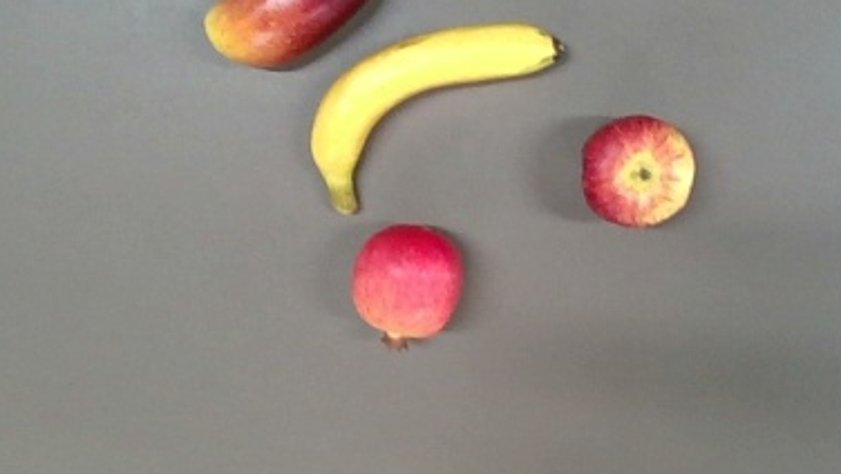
Input: Which way, left or right, should the apple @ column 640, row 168 be dragged across the image to reach the banana?
Output: left
Input: Is the width of the apple shorter than 4 centimetres?
Output: no
Input: To bring the banana over to the apple, does the robot need to move it down or up in the image?
Output: down
